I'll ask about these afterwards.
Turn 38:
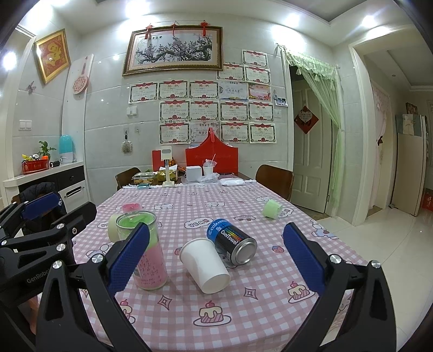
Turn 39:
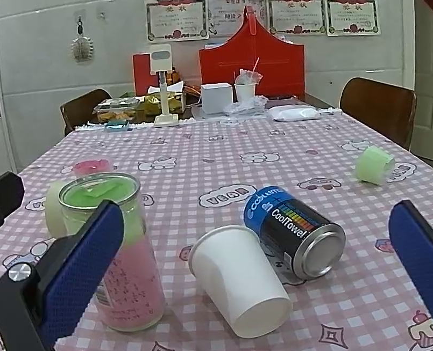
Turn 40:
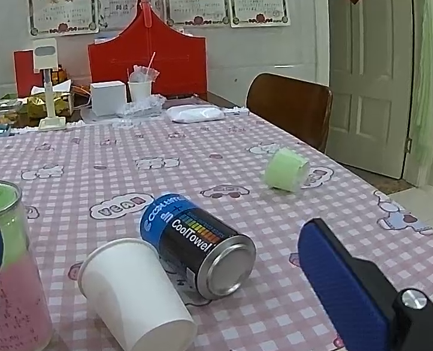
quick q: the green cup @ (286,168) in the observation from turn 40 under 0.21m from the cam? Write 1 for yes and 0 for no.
0
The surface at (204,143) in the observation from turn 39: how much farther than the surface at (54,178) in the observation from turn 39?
About 0.162m.
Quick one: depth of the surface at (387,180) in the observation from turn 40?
Around 2.378m.
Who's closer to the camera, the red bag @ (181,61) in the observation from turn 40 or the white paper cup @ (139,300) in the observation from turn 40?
The white paper cup.
